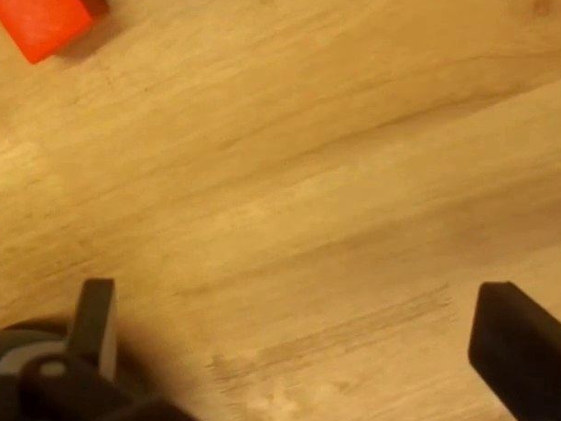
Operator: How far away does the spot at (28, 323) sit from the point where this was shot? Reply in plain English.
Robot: The z-distance from the camera to the spot at (28, 323) is 0.370 m.
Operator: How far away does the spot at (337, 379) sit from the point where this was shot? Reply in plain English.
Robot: The z-distance from the camera to the spot at (337, 379) is 0.377 m.
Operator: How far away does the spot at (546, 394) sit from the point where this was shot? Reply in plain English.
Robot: The z-distance from the camera to the spot at (546, 394) is 0.140 m.
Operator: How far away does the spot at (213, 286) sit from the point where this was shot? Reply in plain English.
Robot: The z-distance from the camera to the spot at (213, 286) is 0.357 m.
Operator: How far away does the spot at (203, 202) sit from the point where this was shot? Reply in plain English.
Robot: The z-distance from the camera to the spot at (203, 202) is 0.338 m.
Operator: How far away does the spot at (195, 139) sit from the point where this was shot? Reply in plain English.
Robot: The z-distance from the camera to the spot at (195, 139) is 0.326 m.
